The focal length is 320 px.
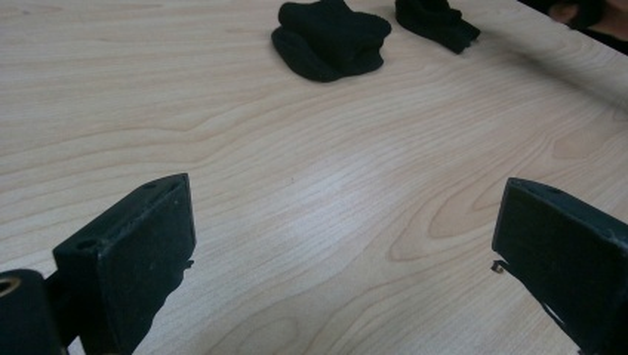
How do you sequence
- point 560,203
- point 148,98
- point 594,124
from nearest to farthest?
point 560,203, point 148,98, point 594,124

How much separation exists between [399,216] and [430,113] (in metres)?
0.112

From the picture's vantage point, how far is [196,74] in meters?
0.215

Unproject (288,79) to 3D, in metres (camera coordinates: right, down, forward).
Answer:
(-0.018, -0.072, 0.235)

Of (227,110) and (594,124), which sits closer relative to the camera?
(227,110)

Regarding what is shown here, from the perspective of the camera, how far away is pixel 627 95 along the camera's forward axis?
1.144ft

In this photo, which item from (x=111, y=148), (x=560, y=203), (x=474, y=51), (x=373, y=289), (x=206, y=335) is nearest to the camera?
(x=560, y=203)

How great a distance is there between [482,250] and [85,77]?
24.4 cm

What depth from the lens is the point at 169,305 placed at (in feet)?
0.381

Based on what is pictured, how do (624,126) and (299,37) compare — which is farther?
(624,126)

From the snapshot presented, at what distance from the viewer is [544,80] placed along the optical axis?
0.331 meters

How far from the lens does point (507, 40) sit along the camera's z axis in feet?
1.281

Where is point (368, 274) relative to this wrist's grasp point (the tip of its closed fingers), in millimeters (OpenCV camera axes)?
(14, 36, 28)

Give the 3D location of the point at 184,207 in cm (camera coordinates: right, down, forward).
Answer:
(-3.3, 0.8, 8.3)

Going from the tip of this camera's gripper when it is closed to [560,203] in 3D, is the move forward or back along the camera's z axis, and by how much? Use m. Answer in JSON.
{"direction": "back", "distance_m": 0.039}

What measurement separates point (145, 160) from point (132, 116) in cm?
3.7

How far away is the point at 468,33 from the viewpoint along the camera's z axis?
0.353 m

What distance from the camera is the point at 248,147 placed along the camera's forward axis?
179mm

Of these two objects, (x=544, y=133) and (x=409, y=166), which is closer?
(x=409, y=166)

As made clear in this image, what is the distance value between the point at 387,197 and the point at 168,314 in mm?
116

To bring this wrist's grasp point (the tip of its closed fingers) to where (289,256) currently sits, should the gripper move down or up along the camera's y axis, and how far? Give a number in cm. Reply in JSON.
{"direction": "down", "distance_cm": 2.8}

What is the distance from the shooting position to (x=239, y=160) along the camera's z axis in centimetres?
17.1

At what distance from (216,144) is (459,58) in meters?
0.271

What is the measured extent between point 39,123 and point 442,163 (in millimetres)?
225

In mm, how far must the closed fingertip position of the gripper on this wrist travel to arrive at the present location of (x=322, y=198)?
53

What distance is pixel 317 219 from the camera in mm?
155

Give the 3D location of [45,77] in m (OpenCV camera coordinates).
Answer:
(-0.154, -0.057, 0.183)
